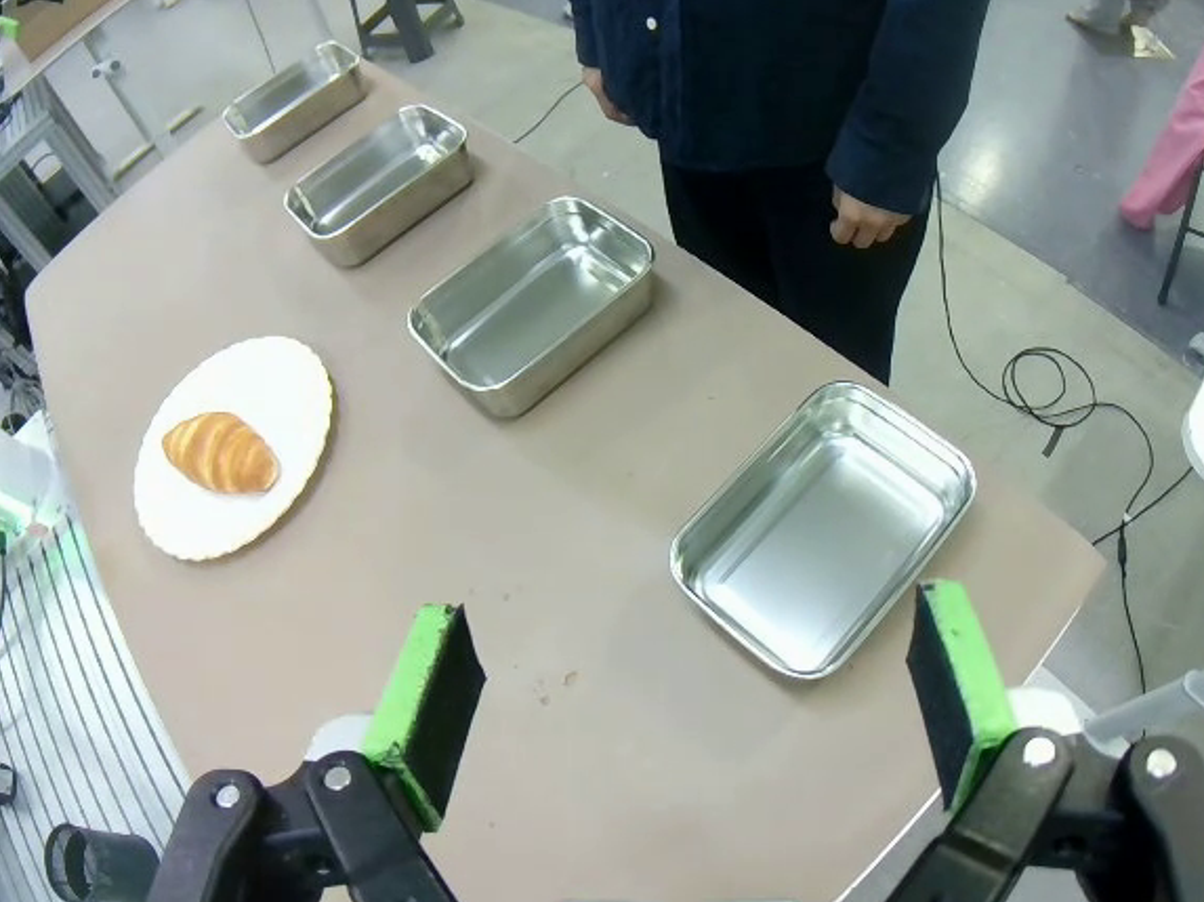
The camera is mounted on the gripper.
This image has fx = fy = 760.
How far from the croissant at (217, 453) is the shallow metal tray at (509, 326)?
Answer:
approximately 27.3 cm
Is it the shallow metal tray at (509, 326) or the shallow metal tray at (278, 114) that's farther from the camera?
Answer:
the shallow metal tray at (278, 114)
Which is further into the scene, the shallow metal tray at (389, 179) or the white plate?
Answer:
the shallow metal tray
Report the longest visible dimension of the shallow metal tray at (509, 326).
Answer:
approximately 18.9 cm
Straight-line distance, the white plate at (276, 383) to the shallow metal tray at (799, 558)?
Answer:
approximately 47.8 cm
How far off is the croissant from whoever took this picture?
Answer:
approximately 55.4 cm
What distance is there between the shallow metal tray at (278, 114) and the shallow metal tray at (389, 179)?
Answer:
approximately 21.2 cm
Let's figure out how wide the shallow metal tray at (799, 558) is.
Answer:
approximately 18.2 cm
